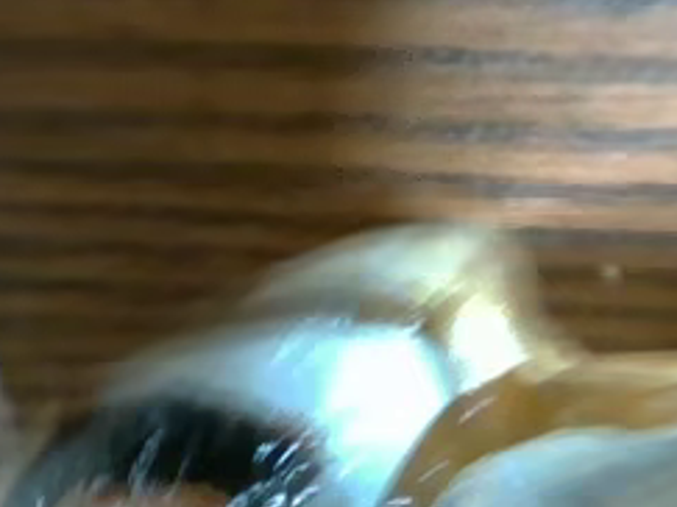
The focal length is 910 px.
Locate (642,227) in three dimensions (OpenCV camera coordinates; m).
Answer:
(0.026, -0.002, 0.079)

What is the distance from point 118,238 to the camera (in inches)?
3.04

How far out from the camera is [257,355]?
0.262ft

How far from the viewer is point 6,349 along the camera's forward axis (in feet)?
0.267

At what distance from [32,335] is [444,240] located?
3.8 centimetres

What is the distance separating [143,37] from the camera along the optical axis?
0.230 ft

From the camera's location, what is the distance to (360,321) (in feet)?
0.259

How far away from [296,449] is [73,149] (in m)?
0.033

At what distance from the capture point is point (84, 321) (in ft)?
0.265

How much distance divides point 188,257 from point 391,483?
2.8cm

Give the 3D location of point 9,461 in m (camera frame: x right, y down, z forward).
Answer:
(-0.033, 0.021, 0.087)

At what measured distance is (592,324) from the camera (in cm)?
8.3

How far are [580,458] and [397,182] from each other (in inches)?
1.19

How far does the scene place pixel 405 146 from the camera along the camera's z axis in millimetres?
75

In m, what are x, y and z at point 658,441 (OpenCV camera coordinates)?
(0.029, 0.017, 0.082)

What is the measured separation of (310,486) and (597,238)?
34mm

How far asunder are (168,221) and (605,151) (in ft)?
0.120

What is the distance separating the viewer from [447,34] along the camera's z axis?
7.1 centimetres
